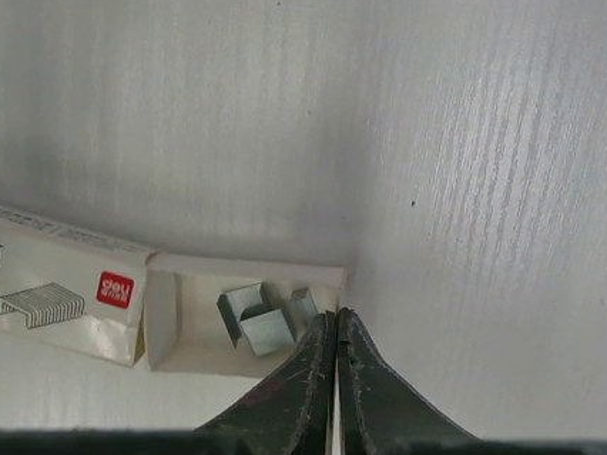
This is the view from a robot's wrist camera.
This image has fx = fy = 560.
The distance from the camera to the spot at pixel column 211, row 382 is 170 mm.
The distance between the camera and the spot at pixel column 104, row 234 comes out to 157 mm.
The image puts the spot at pixel column 576, row 226 at a depth of 144 mm.
Measured from the camera, the spot at pixel column 224, row 250 is 156 mm away.
The range from the camera to the spot at pixel column 556, row 338 is 154 mm.
